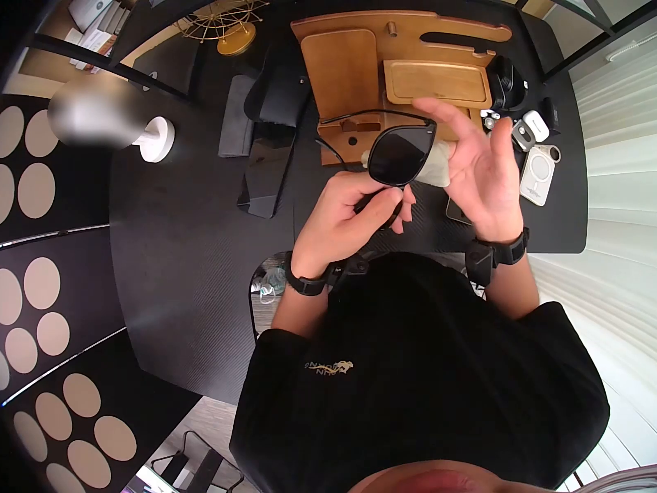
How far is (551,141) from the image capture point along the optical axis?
30.1 centimetres

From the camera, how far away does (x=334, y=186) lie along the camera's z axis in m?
0.221

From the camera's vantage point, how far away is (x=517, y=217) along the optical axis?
0.215m

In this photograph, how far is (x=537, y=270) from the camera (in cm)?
56.0

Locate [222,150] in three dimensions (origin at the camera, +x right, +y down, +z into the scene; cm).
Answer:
(-19.8, -17.3, 41.2)

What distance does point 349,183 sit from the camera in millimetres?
217

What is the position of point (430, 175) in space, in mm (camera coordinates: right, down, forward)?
(100, -72, 230)

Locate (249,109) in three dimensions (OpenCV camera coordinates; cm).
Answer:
(-14.5, -23.8, 38.3)

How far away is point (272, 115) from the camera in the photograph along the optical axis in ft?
1.272

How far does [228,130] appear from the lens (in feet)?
1.313

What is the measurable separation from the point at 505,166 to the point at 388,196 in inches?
4.21

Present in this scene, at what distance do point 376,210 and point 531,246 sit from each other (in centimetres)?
64.5

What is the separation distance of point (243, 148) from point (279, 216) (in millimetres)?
139

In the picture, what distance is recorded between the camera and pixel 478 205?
232 millimetres

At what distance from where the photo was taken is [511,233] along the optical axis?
0.231 m
